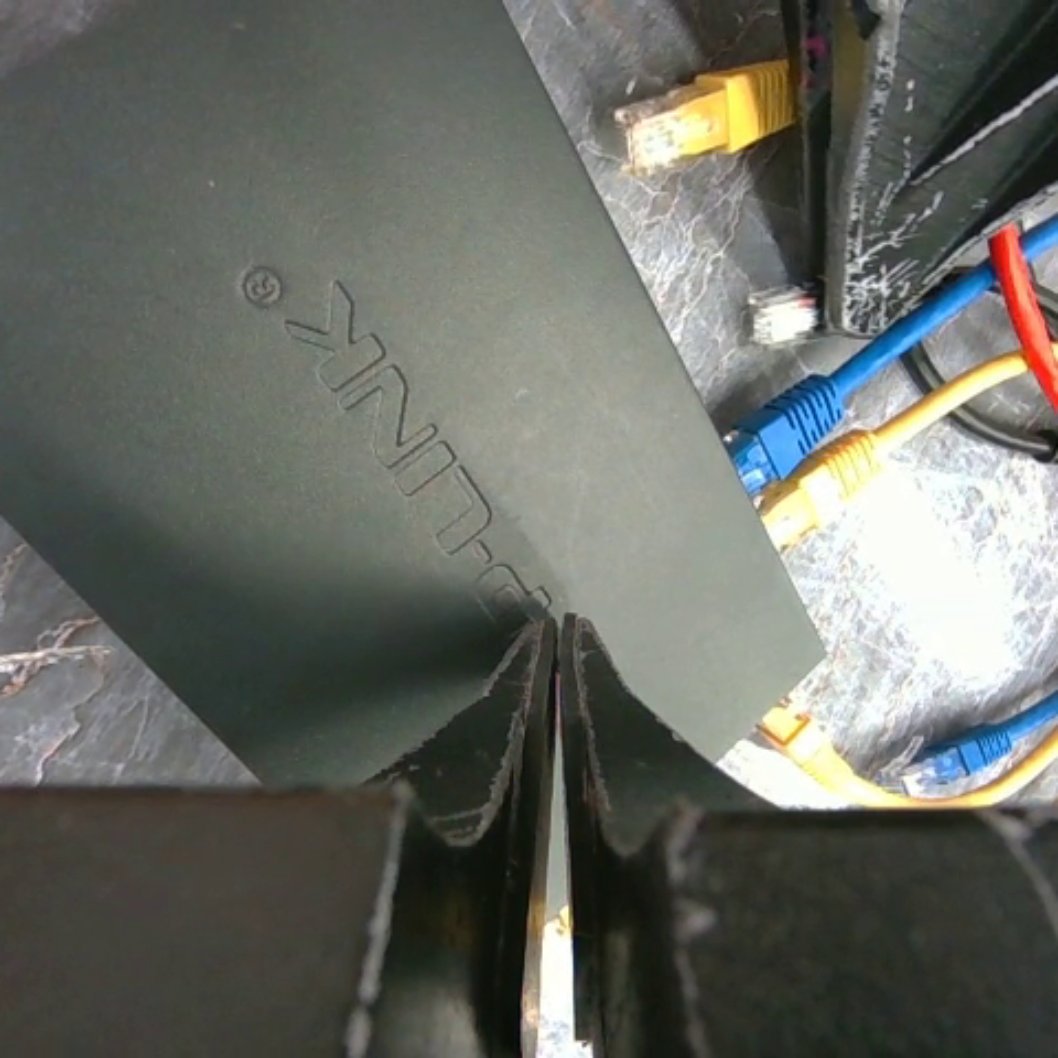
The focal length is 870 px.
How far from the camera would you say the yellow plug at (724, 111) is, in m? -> 0.158 meters
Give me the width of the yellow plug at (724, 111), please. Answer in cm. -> 1.4 centimeters
